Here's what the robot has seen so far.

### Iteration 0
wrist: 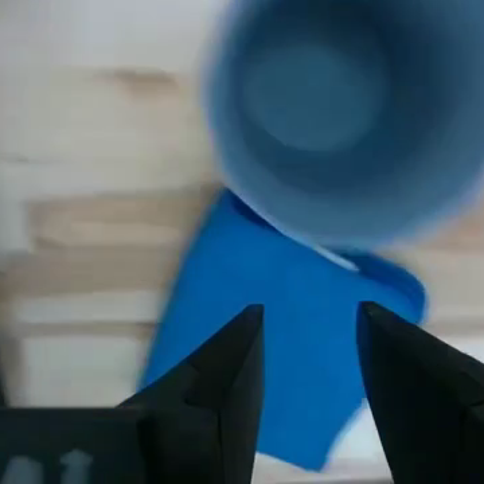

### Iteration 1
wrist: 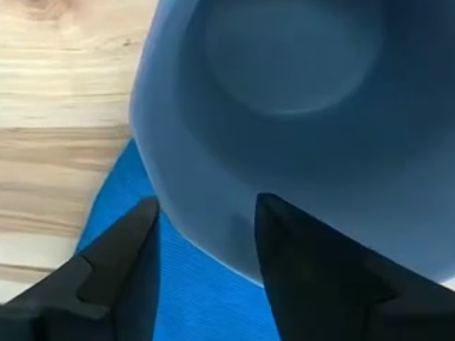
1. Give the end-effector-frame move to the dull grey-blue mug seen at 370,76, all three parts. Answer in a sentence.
Move the gripper 6.3 cm to the right, 2.1 cm up and 6.2 cm forward.
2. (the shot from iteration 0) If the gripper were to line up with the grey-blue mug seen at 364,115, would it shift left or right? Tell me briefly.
Hmm, right.
